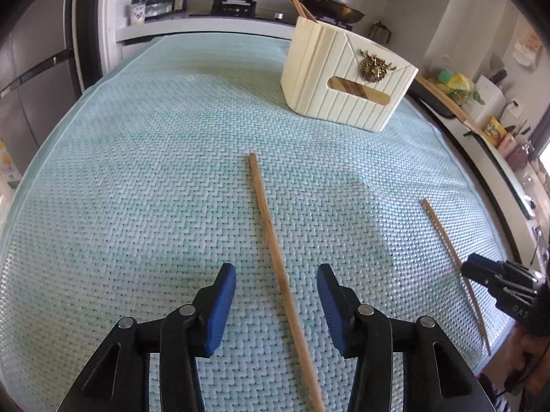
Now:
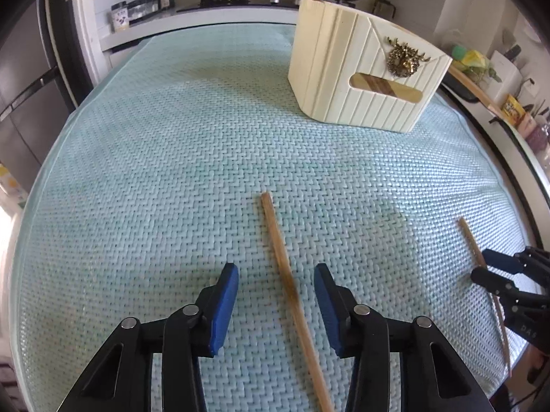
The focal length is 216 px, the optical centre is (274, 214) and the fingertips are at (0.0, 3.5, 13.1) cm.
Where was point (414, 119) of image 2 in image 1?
[384, 120]
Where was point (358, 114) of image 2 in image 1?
[333, 111]
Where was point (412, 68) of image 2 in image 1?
[380, 75]
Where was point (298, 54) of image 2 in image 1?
[290, 61]
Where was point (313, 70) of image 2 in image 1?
[300, 73]
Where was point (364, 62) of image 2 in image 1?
[340, 68]
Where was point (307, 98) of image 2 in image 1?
[293, 96]
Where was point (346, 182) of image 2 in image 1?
[317, 156]
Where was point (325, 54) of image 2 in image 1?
[310, 61]
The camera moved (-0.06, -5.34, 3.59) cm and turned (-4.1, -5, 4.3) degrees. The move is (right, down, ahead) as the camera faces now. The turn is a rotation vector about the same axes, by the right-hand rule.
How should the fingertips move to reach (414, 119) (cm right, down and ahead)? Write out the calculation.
Same point in image 1: (384, 120)
Lens distortion: noticeable, but triangulation still works here
With the camera's turn undone = (384, 120) rotated by (4.1, 5, -4.3) degrees = (405, 86)
Parallax in y = 86 − 119 = -33 px
Pixels from centre = 86 − 214 = -128 px
Depth = (focal length × move down − pixels from centre × move ahead) ÷ parallax = (216 × (-5.34) − (-128) × 3.59) ÷ (-33) = (-1153.44 − (-459.52)) ÷ (-33) = -693.92 ÷ (-33) = 21.0 cm
Right of the camera ≈ 17.7 cm
Down from the camera ≈ -12.0 cm
Offset = (right, down, depth) − fingertips = (17.7, -12.0, 21.0) − (0.0, 3.5, 13.1) = (17.7, -15.5, 7.9) cm
Would closing now pinch that exact spot? no
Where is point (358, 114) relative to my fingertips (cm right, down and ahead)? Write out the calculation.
Same point in image 1: (333, 111)
Lens distortion: too large to triangulate
Estimated depth ≈ 20.3 cm
Right of the camera ≈ 9.0 cm
Down from the camera ≈ -10.8 cm
Offset = (right, down, depth) − fingertips = (9.0, -10.8, 20.3) − (0.0, 3.5, 13.1) = (9.0, -14.3, 7.2) cm
Would closing now pinch that exact spot? no
